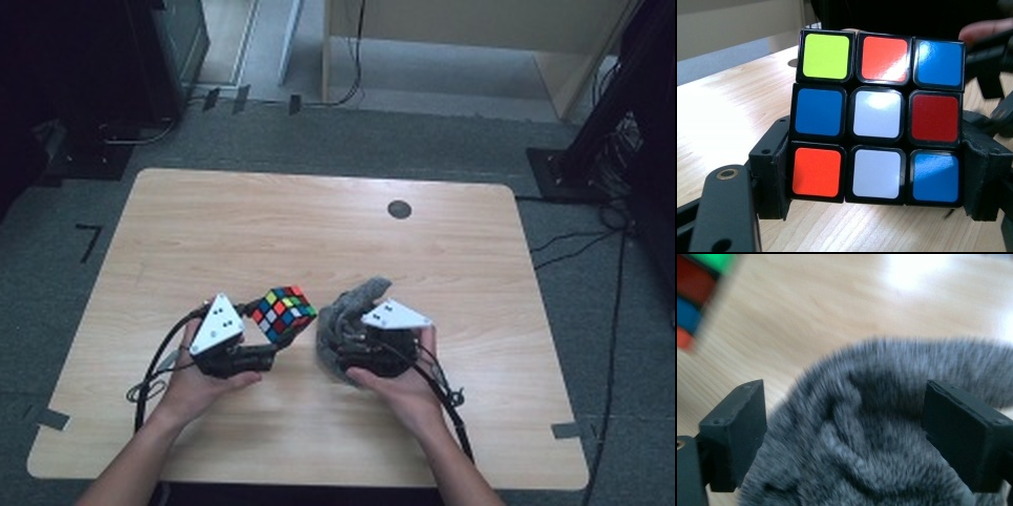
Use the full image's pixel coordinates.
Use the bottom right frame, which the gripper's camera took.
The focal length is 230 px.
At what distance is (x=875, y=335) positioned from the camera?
23.9cm

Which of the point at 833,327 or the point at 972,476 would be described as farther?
the point at 833,327

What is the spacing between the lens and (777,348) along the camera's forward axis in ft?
0.746

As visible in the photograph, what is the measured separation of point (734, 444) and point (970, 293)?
0.316 meters

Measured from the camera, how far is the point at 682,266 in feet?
0.276

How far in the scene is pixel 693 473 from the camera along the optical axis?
0.048 meters

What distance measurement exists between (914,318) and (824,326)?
0.099 meters

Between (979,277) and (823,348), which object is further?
(979,277)

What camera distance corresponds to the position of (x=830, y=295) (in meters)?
0.291

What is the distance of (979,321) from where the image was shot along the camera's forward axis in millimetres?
252

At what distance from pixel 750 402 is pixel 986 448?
0.075 metres

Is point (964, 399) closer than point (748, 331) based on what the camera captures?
Yes

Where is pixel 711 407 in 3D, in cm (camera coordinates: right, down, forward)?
(-11.2, 2.3, 18.1)

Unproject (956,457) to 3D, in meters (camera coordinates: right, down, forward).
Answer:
(0.037, 0.026, 0.079)

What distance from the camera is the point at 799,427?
4.76 inches

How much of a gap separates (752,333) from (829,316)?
88 millimetres

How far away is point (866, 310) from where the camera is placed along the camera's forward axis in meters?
0.269
